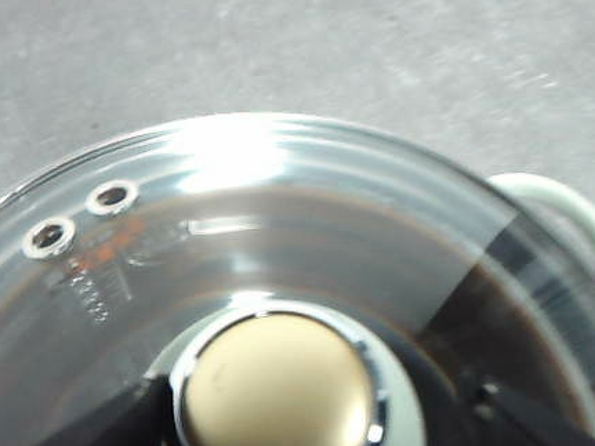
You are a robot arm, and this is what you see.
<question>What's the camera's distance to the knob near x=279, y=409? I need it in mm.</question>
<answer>About 123 mm from the camera.</answer>
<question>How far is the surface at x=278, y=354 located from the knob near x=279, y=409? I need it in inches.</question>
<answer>The distance is about 0.5 in.</answer>
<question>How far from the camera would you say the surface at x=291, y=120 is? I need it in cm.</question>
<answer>Maybe 22.8 cm.</answer>
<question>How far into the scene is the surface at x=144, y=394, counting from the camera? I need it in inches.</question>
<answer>Depth: 4.6 in.</answer>
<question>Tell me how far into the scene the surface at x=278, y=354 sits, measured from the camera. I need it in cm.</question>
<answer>Around 12.9 cm.</answer>
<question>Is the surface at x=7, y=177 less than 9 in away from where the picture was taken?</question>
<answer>No</answer>
